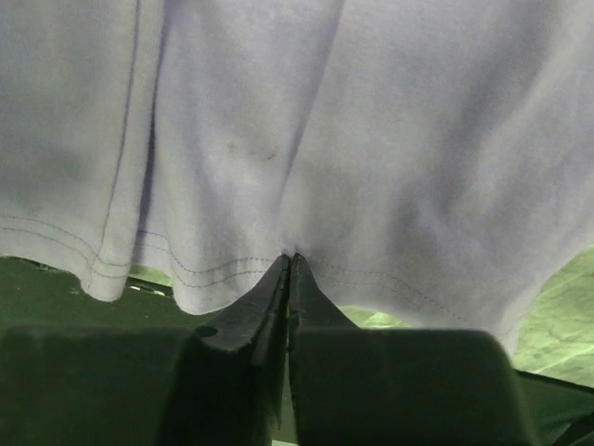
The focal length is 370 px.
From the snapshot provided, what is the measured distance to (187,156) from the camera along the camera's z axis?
0.125m

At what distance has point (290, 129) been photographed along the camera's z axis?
120 mm

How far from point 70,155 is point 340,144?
9.5 cm

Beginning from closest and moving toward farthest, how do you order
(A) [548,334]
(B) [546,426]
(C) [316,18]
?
(C) [316,18] → (A) [548,334] → (B) [546,426]

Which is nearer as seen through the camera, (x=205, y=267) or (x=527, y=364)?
(x=205, y=267)

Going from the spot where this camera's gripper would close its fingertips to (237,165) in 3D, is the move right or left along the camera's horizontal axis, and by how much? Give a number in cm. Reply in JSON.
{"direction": "left", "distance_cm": 1.8}

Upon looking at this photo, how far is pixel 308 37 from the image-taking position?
0.104m

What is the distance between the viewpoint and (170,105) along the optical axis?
0.116m

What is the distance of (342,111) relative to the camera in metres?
0.114

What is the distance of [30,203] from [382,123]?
5.35 inches

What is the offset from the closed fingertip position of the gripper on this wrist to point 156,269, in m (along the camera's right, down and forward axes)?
(-0.060, 0.003, 0.012)

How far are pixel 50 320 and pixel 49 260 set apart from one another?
0.052 m

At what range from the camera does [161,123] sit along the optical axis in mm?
119

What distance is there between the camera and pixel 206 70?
112mm

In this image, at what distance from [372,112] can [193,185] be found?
66 millimetres

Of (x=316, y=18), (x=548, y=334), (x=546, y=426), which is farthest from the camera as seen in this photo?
(x=546, y=426)

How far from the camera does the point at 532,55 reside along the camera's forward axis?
0.329 feet

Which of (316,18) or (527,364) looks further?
(527,364)

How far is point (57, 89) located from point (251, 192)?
0.231ft

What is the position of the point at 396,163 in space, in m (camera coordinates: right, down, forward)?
(0.031, -0.020, 0.123)

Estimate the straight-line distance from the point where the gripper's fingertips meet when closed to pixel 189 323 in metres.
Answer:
0.068

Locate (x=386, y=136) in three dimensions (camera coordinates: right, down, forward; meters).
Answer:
(0.027, -0.028, 0.118)

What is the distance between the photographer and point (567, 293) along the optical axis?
15.9cm

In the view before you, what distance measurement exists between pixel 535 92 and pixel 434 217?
0.050 metres

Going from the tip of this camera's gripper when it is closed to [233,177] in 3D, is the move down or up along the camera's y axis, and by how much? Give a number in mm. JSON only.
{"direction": "up", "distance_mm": 34}

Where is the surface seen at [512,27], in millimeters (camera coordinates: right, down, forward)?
(56, -52, 97)
